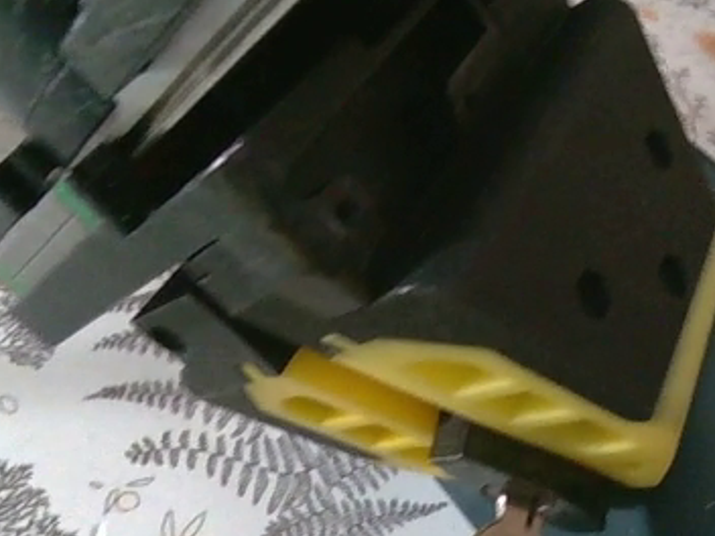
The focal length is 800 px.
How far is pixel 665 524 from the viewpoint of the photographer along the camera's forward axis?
5.07 inches

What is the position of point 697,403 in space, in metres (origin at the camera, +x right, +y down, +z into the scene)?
(0.058, 0.023, 0.132)

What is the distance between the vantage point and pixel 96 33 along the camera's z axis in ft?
0.221

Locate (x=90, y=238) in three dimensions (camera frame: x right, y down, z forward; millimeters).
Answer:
(-29, -3, 89)

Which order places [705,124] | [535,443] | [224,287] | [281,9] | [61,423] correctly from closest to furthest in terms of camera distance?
[281,9]
[224,287]
[535,443]
[61,423]
[705,124]

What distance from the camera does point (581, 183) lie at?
3.58 inches

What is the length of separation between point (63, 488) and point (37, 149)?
0.478 feet

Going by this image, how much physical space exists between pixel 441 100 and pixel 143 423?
6.76 inches

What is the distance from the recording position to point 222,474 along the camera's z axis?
22.7cm

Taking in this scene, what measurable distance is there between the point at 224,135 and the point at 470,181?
2.6 cm

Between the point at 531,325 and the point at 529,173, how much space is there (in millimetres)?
17

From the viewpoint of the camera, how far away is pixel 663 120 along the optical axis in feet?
0.345

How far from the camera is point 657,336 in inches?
3.71

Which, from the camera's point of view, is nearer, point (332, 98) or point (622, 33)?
point (332, 98)

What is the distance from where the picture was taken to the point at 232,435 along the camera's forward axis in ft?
0.774

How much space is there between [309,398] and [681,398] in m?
0.050

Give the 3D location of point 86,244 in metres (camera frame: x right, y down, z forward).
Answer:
(-0.030, -0.002, 0.090)

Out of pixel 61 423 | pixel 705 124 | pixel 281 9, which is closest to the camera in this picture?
pixel 281 9

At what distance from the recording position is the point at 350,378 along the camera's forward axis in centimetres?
10.8

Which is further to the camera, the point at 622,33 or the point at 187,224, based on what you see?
the point at 622,33

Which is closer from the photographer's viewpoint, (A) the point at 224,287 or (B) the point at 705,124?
(A) the point at 224,287

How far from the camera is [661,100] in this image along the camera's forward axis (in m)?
0.106

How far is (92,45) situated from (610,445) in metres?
0.076
